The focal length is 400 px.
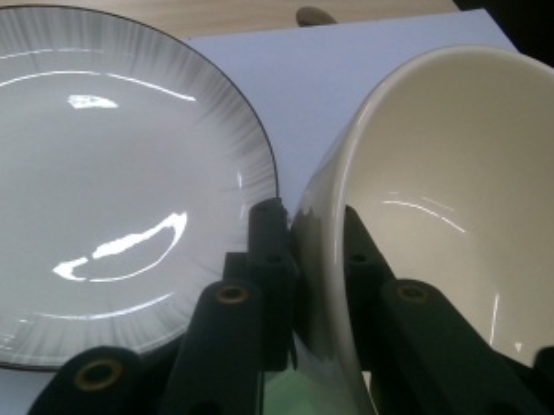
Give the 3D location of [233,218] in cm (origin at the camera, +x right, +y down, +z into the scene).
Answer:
(-2.3, 0.6, 20.5)

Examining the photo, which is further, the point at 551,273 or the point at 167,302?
the point at 167,302

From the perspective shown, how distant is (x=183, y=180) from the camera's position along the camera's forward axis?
209 mm

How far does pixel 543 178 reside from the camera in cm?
12.1

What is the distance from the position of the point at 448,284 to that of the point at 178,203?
0.130 m

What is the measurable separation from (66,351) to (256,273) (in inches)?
4.32

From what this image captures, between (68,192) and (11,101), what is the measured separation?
0.180ft

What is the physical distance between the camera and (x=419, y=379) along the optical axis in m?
0.051

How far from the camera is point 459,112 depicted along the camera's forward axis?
0.114m

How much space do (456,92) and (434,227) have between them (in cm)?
5.3

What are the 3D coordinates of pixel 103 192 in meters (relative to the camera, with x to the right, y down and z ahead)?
(-0.085, -0.007, 0.190)

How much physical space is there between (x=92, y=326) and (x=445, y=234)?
5.60 inches

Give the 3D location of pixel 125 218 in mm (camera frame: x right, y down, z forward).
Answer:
(-74, 5, 189)

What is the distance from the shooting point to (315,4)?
0.381m

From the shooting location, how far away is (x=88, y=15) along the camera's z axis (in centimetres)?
20.4

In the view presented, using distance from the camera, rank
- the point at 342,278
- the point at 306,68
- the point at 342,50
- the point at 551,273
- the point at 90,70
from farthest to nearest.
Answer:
the point at 342,50 → the point at 306,68 → the point at 90,70 → the point at 551,273 → the point at 342,278

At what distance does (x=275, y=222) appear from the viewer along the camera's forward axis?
0.093 meters

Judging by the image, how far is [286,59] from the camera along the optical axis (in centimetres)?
29.4

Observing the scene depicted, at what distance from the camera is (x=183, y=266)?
0.189m

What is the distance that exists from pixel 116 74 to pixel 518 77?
192 millimetres

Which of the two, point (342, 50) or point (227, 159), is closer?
point (227, 159)

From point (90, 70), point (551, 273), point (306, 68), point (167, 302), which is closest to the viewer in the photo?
point (551, 273)
